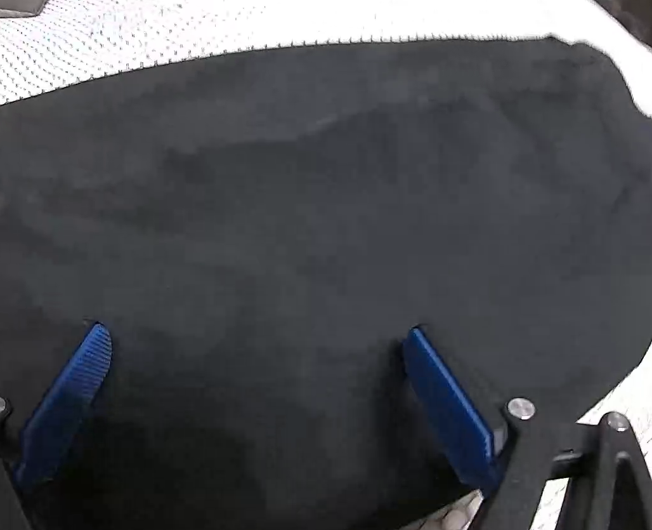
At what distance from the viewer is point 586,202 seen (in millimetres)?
252

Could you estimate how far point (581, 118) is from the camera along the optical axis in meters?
0.317

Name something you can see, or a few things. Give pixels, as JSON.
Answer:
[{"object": "white mattress", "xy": [152, 8]}]

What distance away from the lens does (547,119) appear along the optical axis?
0.999 ft

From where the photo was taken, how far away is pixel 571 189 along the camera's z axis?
0.852ft

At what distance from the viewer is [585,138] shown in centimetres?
30.1

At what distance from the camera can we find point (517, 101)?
31.2cm

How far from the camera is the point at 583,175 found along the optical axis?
0.891ft
